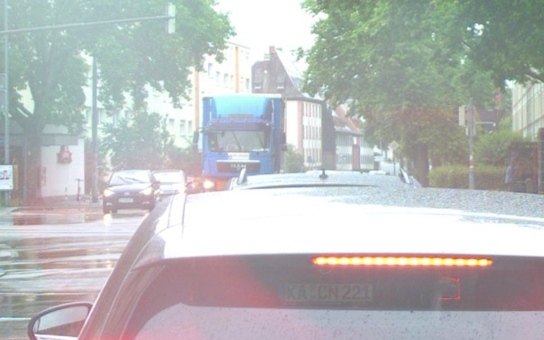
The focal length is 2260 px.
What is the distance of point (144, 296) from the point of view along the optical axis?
4.35m

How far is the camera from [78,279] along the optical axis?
436cm

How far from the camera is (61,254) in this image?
14.3 feet

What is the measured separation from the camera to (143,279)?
4.29 meters
